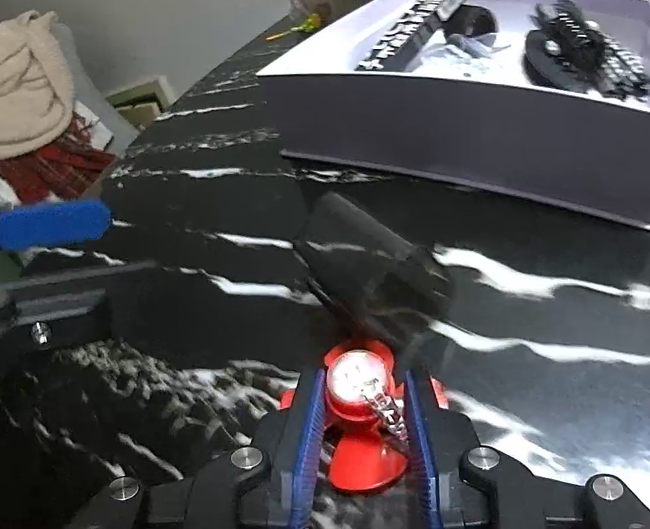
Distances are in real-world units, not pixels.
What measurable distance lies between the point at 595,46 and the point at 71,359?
1.216ft

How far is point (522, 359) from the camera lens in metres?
0.129

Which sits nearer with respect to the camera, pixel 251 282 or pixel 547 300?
pixel 547 300

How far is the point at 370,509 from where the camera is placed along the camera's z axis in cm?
11.3

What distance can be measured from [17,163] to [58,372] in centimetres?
74.9

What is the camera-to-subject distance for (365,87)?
18.5 cm

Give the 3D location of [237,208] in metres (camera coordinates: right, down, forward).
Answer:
(-0.052, -0.033, 0.238)

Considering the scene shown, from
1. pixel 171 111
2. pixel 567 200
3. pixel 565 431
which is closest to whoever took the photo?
pixel 565 431

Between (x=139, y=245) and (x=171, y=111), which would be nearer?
(x=139, y=245)

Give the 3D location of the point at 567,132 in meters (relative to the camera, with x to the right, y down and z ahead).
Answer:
(0.097, -0.054, 0.141)

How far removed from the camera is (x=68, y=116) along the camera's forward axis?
748 millimetres

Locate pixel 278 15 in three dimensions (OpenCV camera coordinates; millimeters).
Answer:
(-96, -459, 664)

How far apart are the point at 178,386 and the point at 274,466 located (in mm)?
101

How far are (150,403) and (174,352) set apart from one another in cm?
2.7

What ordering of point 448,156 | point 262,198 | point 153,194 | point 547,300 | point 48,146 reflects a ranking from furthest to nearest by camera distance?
point 48,146 > point 153,194 > point 262,198 > point 448,156 > point 547,300

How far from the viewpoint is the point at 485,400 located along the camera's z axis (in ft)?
0.410

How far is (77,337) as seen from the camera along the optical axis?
0.082 m

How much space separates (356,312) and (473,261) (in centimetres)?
6.9

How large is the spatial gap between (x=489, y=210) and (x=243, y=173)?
15.6cm

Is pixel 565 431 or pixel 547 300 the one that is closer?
pixel 565 431

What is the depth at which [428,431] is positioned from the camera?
8.6cm

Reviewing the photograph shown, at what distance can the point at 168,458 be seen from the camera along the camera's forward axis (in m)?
0.143

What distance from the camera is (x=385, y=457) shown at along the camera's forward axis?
115 mm
